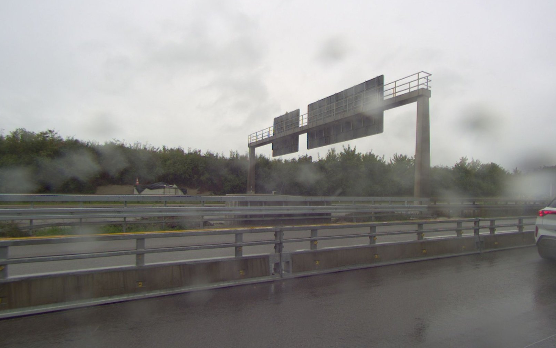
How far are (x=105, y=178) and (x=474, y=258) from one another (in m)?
35.3

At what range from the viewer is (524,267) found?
713 cm

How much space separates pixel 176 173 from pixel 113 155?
278 inches

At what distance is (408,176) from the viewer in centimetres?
5783

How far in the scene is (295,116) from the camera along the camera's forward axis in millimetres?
35438

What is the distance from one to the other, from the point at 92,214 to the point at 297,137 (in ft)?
85.3

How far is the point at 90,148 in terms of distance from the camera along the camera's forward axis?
117 feet

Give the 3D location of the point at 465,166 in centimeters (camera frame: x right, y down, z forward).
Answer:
(3739, -142, 6930)

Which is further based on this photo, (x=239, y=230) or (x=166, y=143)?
(x=166, y=143)

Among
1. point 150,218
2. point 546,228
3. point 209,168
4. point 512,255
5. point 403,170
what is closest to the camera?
point 546,228

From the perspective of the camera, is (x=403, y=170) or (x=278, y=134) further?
(x=403, y=170)

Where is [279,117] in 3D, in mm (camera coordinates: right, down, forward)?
(74, -5997, 37822)

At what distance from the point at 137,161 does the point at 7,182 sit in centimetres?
1198

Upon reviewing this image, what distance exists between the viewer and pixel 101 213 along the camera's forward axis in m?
10.7

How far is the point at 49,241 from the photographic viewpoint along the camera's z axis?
386 inches

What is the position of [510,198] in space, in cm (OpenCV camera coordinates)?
(514, 53, 773)

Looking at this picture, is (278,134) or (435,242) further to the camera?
(278,134)

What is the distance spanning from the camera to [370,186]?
52.6 metres

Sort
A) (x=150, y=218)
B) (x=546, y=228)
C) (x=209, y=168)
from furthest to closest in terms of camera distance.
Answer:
(x=209, y=168) > (x=150, y=218) > (x=546, y=228)

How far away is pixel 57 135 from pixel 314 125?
2669 cm

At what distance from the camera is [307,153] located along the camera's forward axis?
1995 inches

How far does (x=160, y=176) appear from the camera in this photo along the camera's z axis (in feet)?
126

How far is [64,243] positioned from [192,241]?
189 inches
